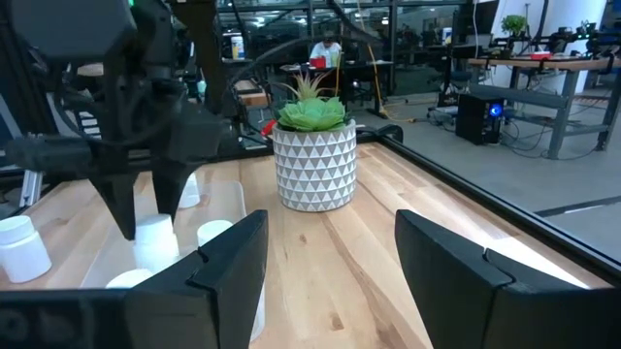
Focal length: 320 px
In the photo, does the bottle cap at (16, 226) appear to the left of the hand? (Y/N) Answer: Y.
Please tell me the depth of the bottle cap at (16, 226) as seen from the camera. Answer: 35.6 cm.
